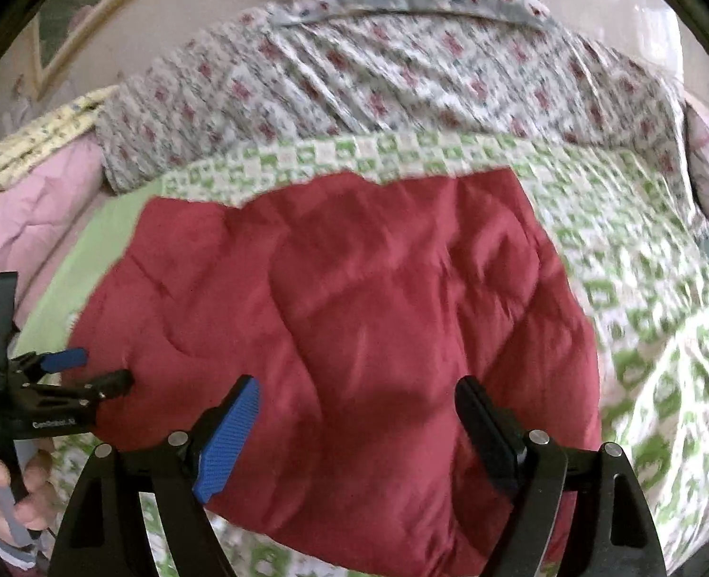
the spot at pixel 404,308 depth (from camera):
6.1 in.
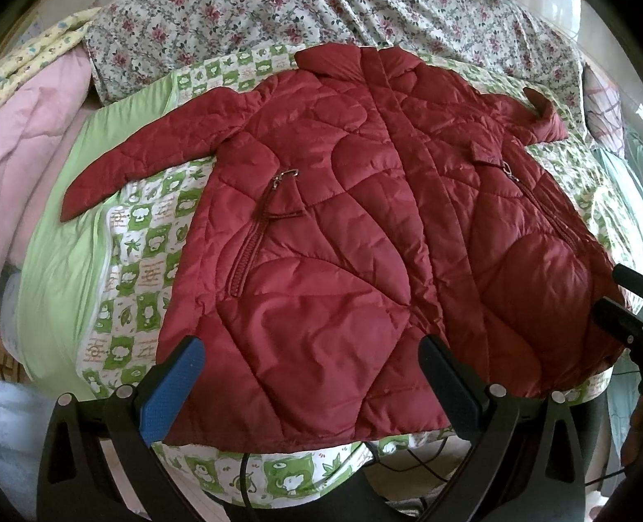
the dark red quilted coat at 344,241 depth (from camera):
9.1 in.
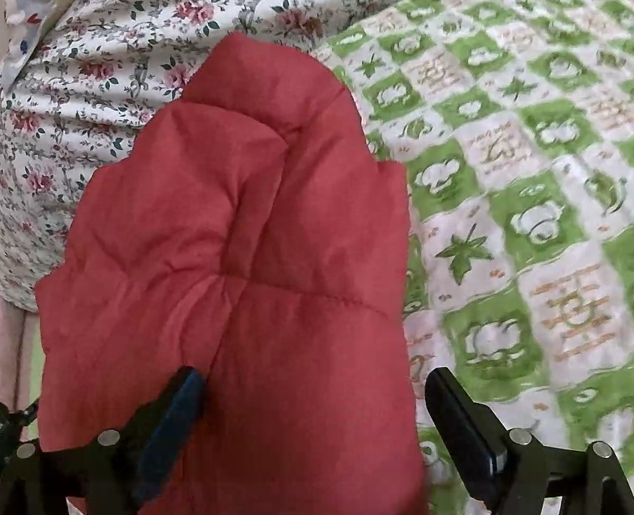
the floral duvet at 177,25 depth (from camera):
10.2 in.
